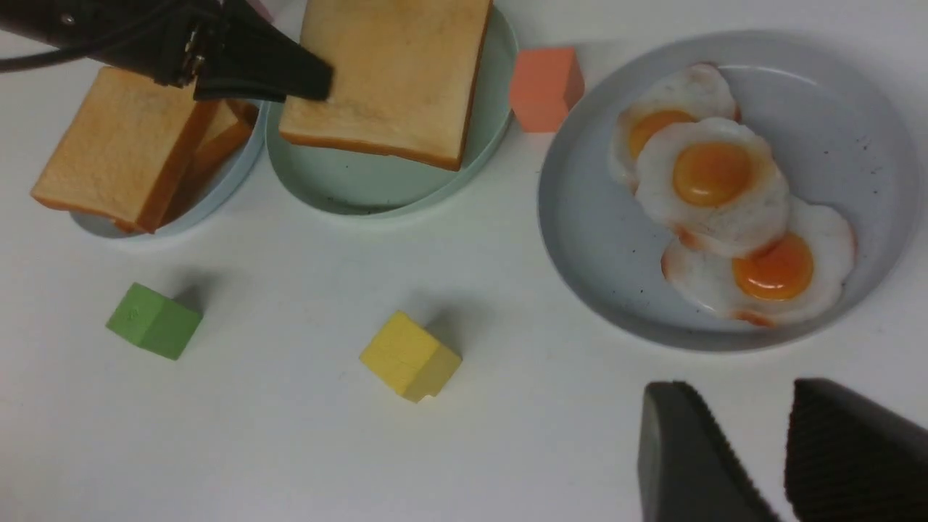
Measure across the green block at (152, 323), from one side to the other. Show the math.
Physical size ≈ 3.5 cm
Edge pixels: (141, 347), (165, 297)
Size in the image = sqrt((165 - 141)^2 + (347 - 297)^2) = 55 px
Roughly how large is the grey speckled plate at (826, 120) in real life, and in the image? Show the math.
Physical size ≈ 18.6 cm
Edge pixels: (562, 276), (895, 110)
Size in the image = sqrt((895 - 562)^2 + (276 - 110)^2) = 372 px
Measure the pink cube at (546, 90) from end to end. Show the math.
Physical size ≈ 4.9 cm
Edge pixels: (545, 48), (548, 131)
Size in the image = sqrt((548 - 545)^2 + (131 - 48)^2) = 83 px
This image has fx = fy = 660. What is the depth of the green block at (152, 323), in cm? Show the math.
Distance from the camera = focal length * physical size / size in the image = 660 * 3.5 / 55 = 42.0 cm
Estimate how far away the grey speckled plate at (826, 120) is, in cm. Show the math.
Distance from the camera = focal length * physical size / size in the image = 660 * 18.6 / 372 = 33.0 cm
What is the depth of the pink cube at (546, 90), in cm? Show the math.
Distance from the camera = focal length * physical size / size in the image = 660 * 4.9 / 83 = 39.0 cm
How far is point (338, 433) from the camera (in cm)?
38.3
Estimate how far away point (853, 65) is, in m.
0.343
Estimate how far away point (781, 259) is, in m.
0.324
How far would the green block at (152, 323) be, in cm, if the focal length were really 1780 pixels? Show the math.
Distance from the camera = focal length * physical size / size in the image = 1780 * 3.5 / 55 = 113.3 cm
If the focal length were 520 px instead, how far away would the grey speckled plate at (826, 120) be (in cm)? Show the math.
Distance from the camera = focal length * physical size / size in the image = 520 * 18.6 / 372 = 26.0 cm
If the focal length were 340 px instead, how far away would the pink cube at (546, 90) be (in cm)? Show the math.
Distance from the camera = focal length * physical size / size in the image = 340 * 4.9 / 83 = 20.1 cm
